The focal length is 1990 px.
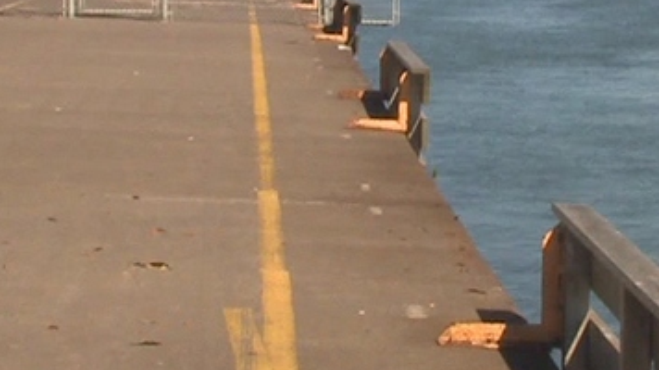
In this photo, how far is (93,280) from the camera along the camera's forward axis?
10002 mm

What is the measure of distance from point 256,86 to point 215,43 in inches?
221

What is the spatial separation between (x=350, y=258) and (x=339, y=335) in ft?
6.00

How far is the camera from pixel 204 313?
927 centimetres

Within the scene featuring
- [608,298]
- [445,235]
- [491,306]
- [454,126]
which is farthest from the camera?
[454,126]

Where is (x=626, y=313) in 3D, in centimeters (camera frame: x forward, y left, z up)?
(718, -106, -46)

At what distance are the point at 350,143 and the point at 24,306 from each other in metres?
6.31

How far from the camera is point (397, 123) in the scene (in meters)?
16.3

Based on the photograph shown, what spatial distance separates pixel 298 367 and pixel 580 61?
29489 mm

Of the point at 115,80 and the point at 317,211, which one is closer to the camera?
the point at 317,211

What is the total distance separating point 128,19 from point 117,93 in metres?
10.9

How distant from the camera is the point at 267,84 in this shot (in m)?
19.8

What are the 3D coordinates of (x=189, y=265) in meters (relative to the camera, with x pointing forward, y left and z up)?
(10.40, 0.73, -0.42)

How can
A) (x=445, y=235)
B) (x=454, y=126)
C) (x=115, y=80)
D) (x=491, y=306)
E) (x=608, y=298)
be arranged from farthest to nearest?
1. (x=454, y=126)
2. (x=115, y=80)
3. (x=445, y=235)
4. (x=491, y=306)
5. (x=608, y=298)

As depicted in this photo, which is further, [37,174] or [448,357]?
[37,174]

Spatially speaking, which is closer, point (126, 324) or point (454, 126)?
point (126, 324)

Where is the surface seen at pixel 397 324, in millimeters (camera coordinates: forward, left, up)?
(9244, -311, -646)

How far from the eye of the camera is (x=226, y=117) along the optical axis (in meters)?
16.9

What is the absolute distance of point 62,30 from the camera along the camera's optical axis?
26.6 meters

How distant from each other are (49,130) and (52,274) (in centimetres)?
568

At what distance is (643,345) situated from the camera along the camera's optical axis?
709 cm

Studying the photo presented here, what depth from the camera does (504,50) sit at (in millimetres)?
39600

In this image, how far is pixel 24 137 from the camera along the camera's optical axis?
15163mm
